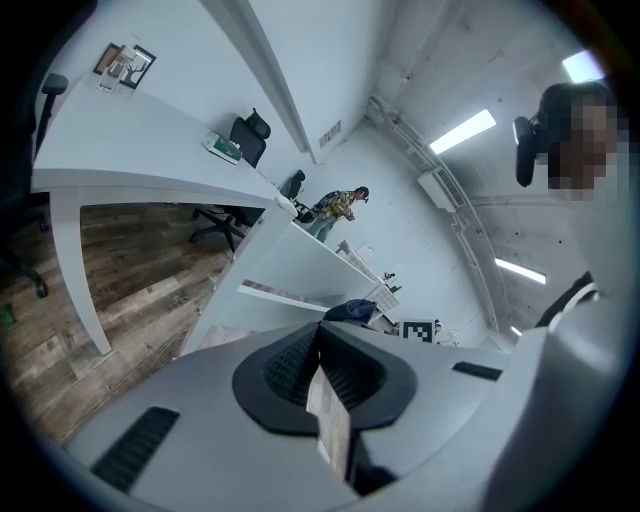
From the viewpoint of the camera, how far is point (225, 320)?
0.212 metres

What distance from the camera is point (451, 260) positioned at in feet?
9.967

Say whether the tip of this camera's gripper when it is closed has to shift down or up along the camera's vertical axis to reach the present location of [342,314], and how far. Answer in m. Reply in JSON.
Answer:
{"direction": "down", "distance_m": 0.073}

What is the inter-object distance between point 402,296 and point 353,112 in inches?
157.89

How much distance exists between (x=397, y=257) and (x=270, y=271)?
3.497m

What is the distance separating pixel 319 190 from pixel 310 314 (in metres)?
3.085

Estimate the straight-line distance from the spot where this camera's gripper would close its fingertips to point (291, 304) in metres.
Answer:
0.171

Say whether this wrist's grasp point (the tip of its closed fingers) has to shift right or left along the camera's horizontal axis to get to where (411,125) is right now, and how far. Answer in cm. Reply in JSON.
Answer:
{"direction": "right", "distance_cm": 152.5}

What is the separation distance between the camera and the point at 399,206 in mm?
2952

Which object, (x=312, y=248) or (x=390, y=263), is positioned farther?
(x=390, y=263)

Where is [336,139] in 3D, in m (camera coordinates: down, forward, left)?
(-2.190, 2.548, -0.366)

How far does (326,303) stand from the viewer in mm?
303

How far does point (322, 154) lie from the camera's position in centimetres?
268.6

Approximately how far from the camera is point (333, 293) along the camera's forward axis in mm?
295

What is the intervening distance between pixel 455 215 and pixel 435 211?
1.622 feet

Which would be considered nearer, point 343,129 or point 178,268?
point 178,268

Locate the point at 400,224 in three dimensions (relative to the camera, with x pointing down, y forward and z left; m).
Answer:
(-0.582, 3.021, -1.800)

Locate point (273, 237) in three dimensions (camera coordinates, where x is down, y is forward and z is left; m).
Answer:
(-0.016, 0.170, 0.051)

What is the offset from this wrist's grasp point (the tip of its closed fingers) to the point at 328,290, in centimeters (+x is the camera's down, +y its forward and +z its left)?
(2.2, 17.1, -1.2)

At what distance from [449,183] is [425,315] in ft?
10.642

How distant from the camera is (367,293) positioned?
374 millimetres

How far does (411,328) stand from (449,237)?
4.089 metres

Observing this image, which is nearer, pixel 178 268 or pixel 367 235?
pixel 178 268

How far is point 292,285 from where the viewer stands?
0.229m

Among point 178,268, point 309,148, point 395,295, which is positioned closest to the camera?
point 178,268

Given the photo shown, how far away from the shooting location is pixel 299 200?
3119 millimetres

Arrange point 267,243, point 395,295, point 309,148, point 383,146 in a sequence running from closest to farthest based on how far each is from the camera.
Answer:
point 267,243
point 309,148
point 383,146
point 395,295
